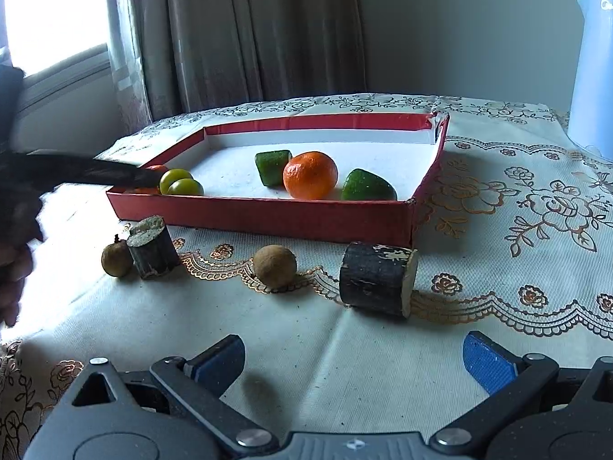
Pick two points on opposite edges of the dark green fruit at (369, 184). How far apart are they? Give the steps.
Physical size ≈ 3.3 cm
Endpoints: (344, 184), (390, 184)
Size in pixels = 390 - 344 = 46 px
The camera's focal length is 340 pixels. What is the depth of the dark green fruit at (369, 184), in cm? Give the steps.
Distance = focal length * physical size / size in pixels = 340 * 3.3 / 46 = 24.4 cm
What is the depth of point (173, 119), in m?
0.681
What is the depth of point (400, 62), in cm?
111.9
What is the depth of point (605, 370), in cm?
7.0
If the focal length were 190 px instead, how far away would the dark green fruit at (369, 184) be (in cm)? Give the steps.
Distance = focal length * physical size / size in pixels = 190 * 3.3 / 46 = 13.6 cm
